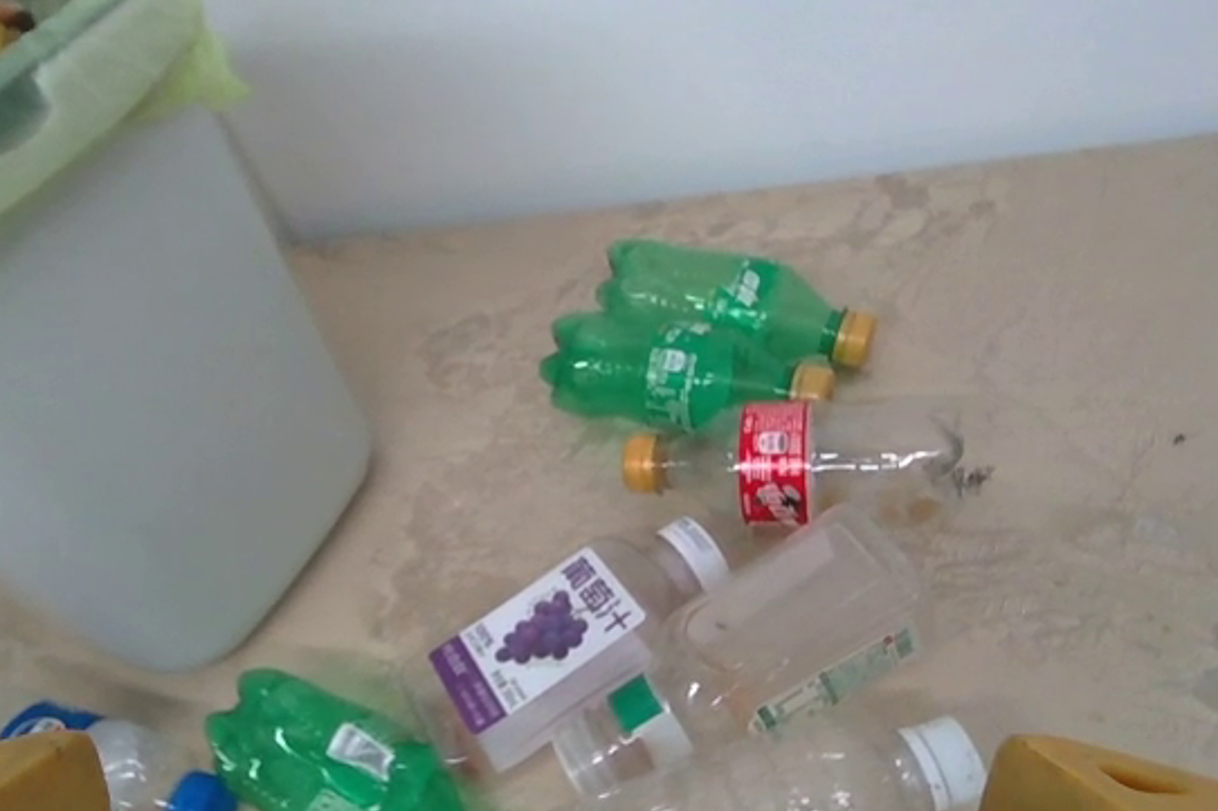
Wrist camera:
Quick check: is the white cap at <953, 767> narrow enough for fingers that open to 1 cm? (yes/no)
no
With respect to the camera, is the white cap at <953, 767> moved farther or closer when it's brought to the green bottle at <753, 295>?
farther
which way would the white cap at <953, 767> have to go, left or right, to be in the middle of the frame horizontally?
left
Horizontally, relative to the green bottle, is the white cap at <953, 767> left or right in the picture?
right
